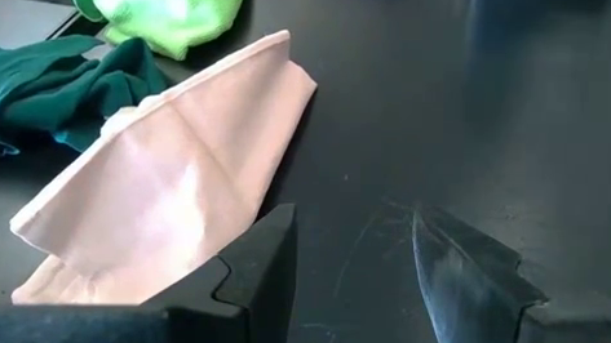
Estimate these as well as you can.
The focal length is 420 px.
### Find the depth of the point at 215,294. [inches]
Approx. 2.4 in

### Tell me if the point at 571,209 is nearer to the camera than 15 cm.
No

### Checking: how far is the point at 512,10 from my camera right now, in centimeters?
Approx. 32.8 cm

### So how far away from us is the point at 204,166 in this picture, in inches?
Approx. 10.3 in

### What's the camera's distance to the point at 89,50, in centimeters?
Approx. 44.4 cm

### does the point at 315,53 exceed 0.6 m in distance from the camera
No

